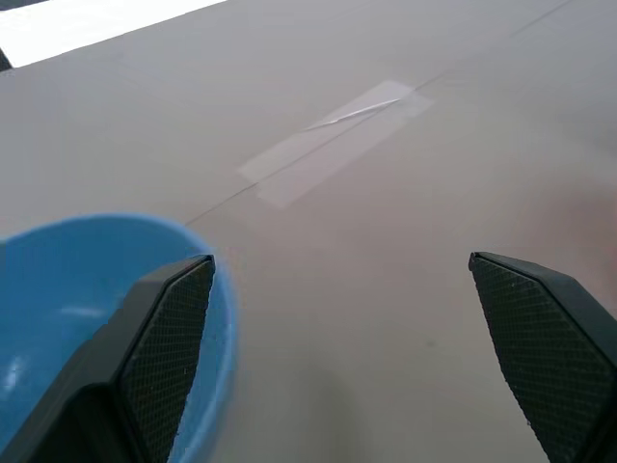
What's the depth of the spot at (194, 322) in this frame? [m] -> It's 0.087 m away.
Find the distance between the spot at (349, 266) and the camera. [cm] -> Around 21.3 cm.
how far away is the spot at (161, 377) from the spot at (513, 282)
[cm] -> approx 7.5 cm
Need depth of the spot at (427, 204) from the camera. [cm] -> Close to 24.0 cm.
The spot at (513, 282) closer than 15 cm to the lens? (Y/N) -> Y
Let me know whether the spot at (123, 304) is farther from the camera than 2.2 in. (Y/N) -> Y
